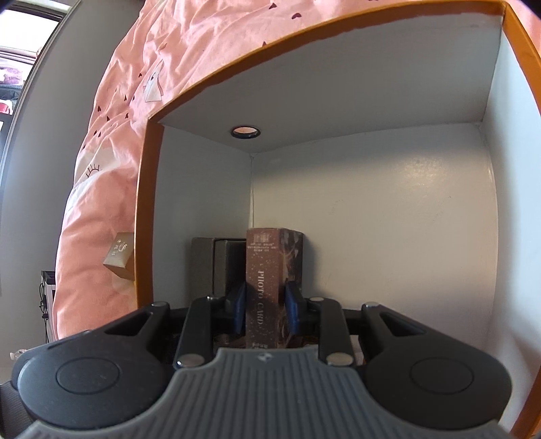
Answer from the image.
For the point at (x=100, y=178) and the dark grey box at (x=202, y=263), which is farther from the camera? The point at (x=100, y=178)
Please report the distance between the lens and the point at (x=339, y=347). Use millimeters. Around 61 millimeters
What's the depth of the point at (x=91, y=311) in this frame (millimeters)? Around 304 millimeters
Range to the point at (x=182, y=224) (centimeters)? Around 17.6 centimeters
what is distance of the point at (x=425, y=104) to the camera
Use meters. Around 0.122 meters
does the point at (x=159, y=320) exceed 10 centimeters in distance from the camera Nope
